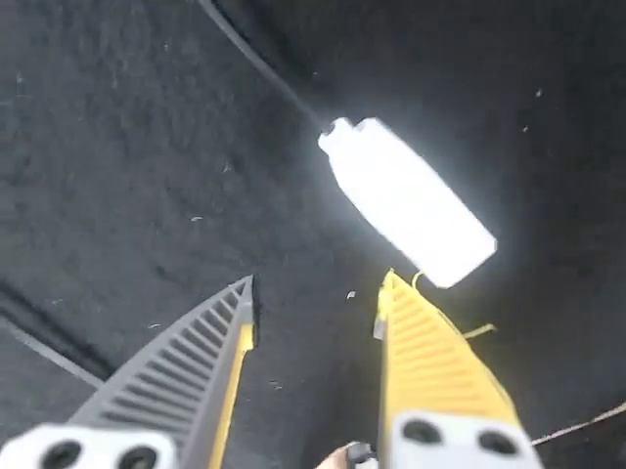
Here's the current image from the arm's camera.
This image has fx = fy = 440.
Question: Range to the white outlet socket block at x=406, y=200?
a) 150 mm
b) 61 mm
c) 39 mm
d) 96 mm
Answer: a) 150 mm

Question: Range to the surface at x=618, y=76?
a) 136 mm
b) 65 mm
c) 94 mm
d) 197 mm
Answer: a) 136 mm

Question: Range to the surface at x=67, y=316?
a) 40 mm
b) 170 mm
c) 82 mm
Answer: b) 170 mm

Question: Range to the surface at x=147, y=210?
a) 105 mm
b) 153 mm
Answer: b) 153 mm

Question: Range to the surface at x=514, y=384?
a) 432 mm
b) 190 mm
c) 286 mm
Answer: b) 190 mm

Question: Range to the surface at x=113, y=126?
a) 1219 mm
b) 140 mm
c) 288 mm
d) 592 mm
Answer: b) 140 mm

